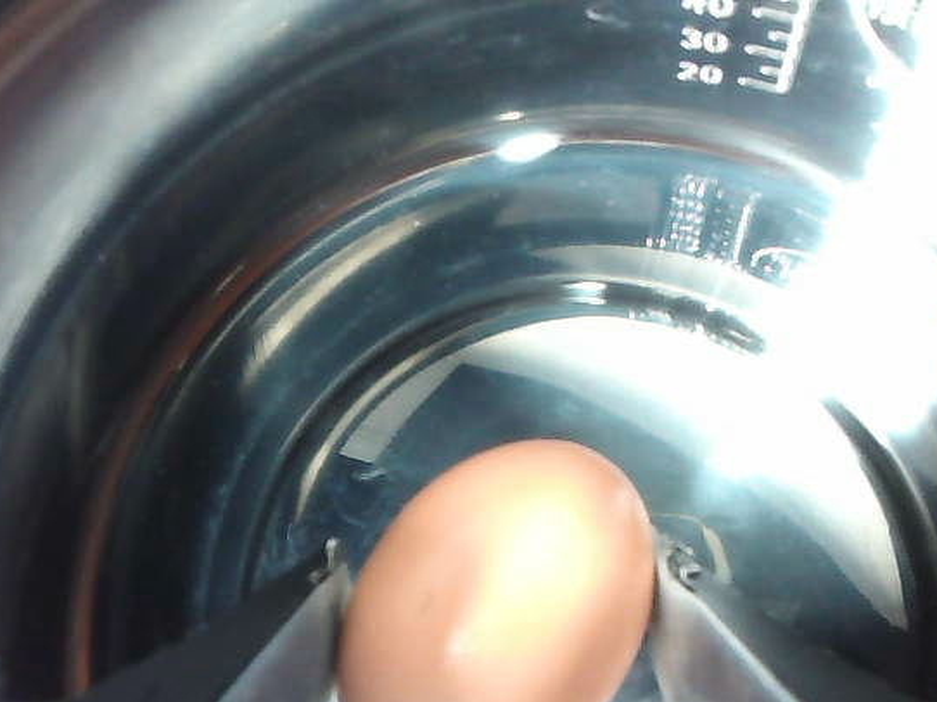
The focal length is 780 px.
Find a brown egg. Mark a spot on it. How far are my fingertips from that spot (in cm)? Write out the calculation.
Where the fingertips would meet: at (498, 562), depth ≈ 13.4 cm
Brown egg: at (498, 609), depth ≈ 10.3 cm
Ahead = object depth − fingertip depth = 10.3 − 13.4 = -3.1 cm
Right of the fingertips ≈ 0.0 cm
Down from the fingertips ≈ 0.0 cm
Total distance = √(ahead² + right² + down²) = √((-3.1)² + 0.0² + 0.0²) = 3.1 cm
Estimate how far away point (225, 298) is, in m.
0.138
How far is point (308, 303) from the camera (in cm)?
14.9
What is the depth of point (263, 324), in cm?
14.6
